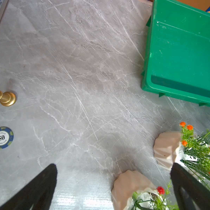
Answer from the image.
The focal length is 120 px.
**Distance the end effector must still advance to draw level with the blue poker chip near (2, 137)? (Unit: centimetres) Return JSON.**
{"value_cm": 12.1}

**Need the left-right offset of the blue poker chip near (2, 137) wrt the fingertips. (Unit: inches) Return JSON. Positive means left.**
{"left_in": 9.0}

